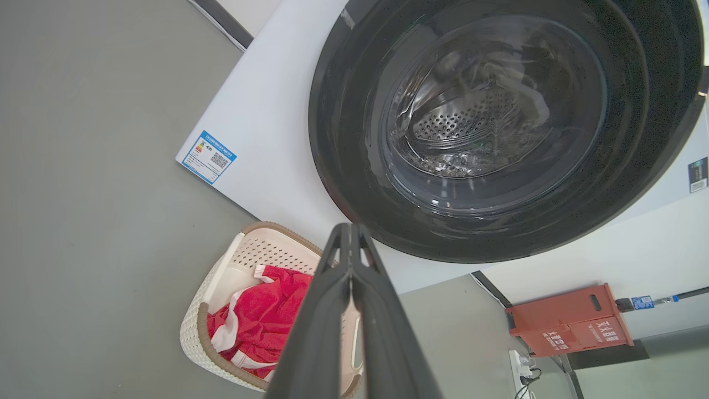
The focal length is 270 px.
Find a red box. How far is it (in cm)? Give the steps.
Location: (570, 321)
Edges: (512, 335), (619, 314)
Span in pixels = sqrt((619 - 512)**2 + (335 - 314)**2) = 109 px
Real span ~ 44.6 cm
Depth = focal length * real span / span in pixels = 270 * 44.6 / 109 = 110.5 cm
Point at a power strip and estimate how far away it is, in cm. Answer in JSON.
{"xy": [523, 366], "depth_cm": 108.8}
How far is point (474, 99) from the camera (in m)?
0.399
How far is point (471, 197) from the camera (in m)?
0.483
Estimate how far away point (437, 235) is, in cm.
49.3
